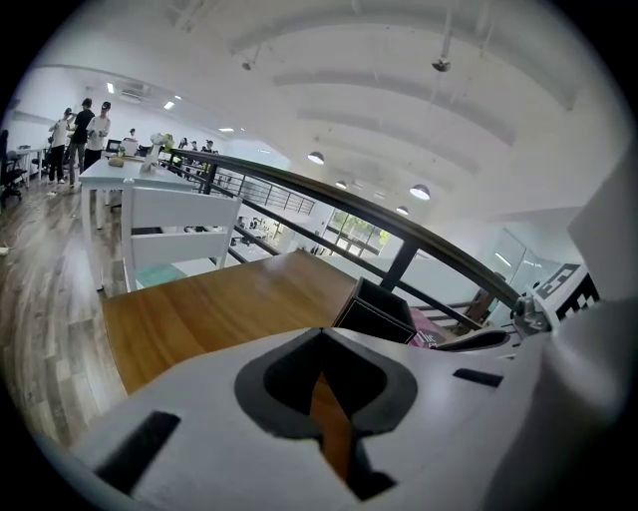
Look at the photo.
How far away from the viewer does pixel (207, 243) sit in centimeters? No need to be exact. Don't use digits.

forty-five centimetres

Kindly provide the distance between the holder located at (377, 311) and pixel (207, 243). (Unit: centimeters) No need to be exact. Don't use digits.

fifty-four centimetres

Give me the depth of the holder located at (377, 311). (Unit: centimeters) No need to be exact. Don't use digits.

sixteen centimetres

At what distance from the camera does pixel (377, 120) appear in centimeters? No need to be exact. Don't use digits.

two hundred sixty-seven centimetres

